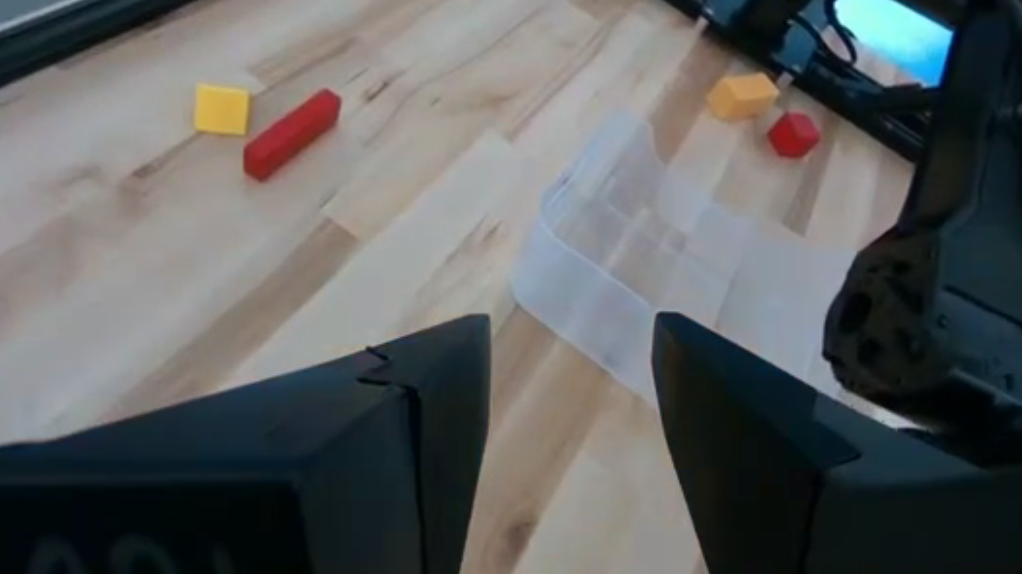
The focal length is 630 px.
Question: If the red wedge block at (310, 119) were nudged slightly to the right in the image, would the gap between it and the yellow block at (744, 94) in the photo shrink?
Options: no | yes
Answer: yes

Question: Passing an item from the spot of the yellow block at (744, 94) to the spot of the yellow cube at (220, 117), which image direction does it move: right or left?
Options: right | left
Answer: left

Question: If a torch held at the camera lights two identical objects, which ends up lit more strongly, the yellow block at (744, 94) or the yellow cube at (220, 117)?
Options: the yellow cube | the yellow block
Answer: the yellow cube

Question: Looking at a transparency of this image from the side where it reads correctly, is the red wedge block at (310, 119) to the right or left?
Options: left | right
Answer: left

